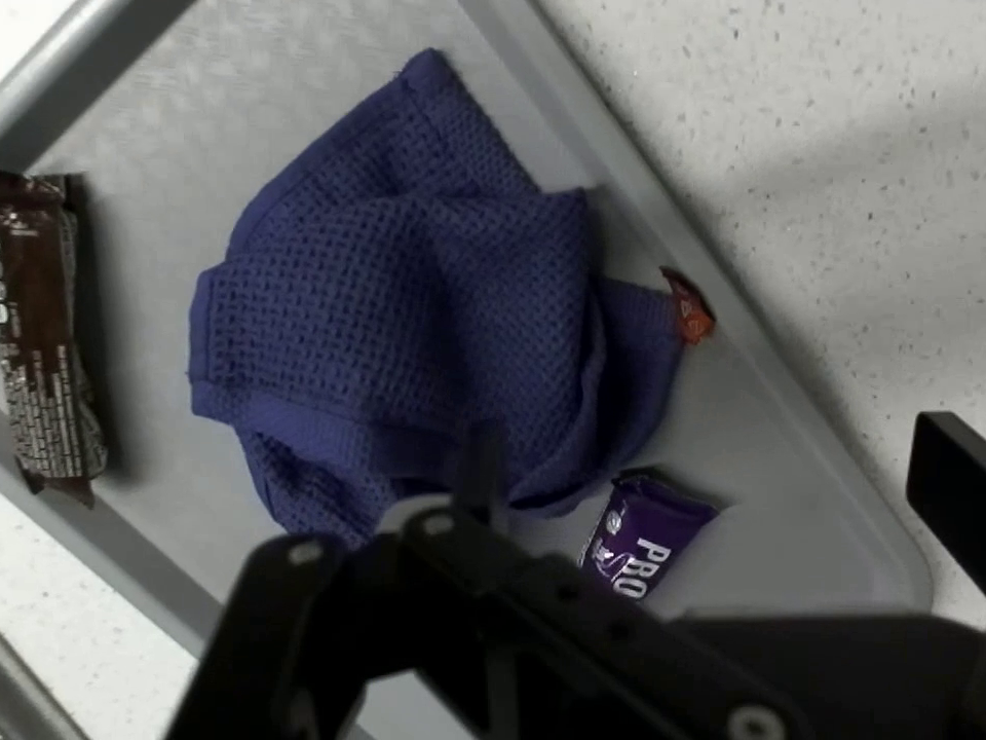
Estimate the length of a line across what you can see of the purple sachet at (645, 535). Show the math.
Actual size ≈ 3.7 cm
Edges: (604, 511), (678, 555)
Apparent size = sqrt((678 - 604)^2 + (555 - 511)^2) = 86 px
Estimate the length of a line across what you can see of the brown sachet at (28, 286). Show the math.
Actual size ≈ 12.6 cm
Edges: (15, 173), (53, 488)
Apparent size = sqrt((53 - 15)^2 + (488 - 173)^2) = 317 px
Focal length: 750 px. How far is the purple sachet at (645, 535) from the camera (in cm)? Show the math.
Distance = focal length * actual size / apparent size = 750 * 3.7 / 86 = 32.3 cm
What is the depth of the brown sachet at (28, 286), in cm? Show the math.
Distance = focal length * actual size / apparent size = 750 * 12.6 / 317 = 29.8 cm
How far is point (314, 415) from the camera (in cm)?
25.2
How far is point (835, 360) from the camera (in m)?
0.31
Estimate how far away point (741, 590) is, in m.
0.35
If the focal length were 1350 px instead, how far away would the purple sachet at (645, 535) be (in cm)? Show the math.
Distance = focal length * actual size / apparent size = 1350 * 3.7 / 86 = 58.1 cm
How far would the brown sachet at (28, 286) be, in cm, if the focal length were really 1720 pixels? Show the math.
Distance = focal length * actual size / apparent size = 1720 * 12.6 / 317 = 68.4 cm
